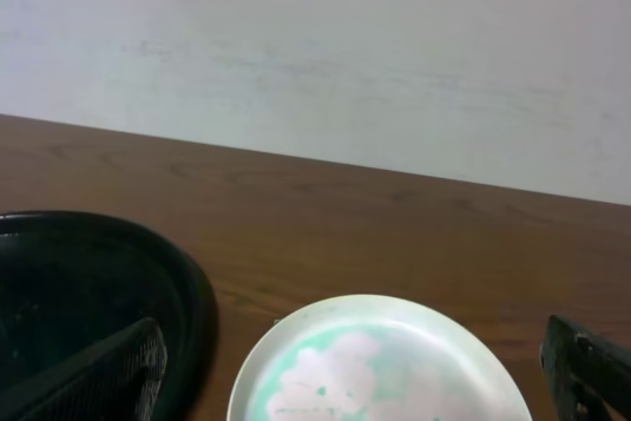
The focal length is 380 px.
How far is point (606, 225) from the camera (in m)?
0.540
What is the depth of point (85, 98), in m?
0.675
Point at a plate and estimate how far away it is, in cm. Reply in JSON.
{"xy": [366, 360], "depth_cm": 29.0}
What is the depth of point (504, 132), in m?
0.586
